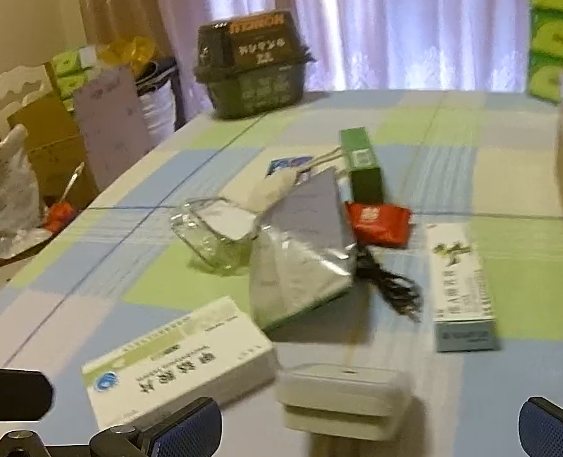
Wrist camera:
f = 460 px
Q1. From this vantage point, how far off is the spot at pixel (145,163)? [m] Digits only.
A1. 0.71

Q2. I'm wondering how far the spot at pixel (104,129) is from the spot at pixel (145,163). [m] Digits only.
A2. 0.77

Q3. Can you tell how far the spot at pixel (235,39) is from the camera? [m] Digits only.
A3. 0.74

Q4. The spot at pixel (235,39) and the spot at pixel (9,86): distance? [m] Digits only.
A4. 1.12

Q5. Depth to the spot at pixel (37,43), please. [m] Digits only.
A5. 1.77

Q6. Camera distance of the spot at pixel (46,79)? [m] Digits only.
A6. 1.56

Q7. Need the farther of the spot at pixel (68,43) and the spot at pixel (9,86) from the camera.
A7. spot at pixel (68,43)

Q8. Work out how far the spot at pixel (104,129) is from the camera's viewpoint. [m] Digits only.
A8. 1.37

